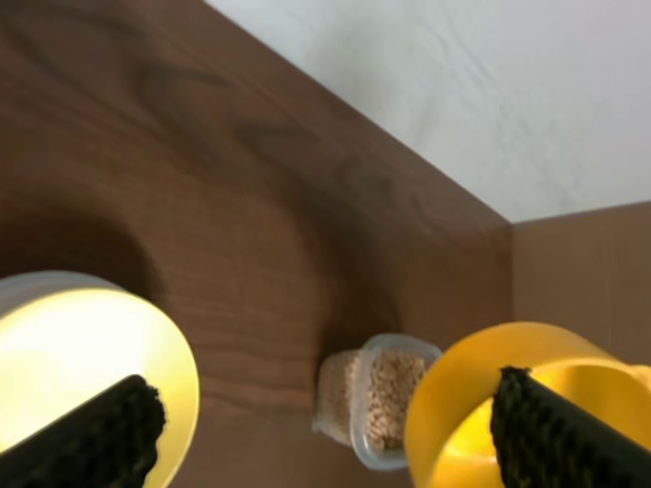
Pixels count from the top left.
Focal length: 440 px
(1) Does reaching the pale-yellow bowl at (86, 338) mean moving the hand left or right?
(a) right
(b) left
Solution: (b) left
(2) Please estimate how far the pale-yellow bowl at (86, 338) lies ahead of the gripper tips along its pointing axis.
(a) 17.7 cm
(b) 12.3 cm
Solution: (b) 12.3 cm
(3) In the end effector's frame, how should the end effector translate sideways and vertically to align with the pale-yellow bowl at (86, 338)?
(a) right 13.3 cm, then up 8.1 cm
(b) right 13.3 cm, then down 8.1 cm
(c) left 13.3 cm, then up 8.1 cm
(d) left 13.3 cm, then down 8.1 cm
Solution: (d) left 13.3 cm, then down 8.1 cm
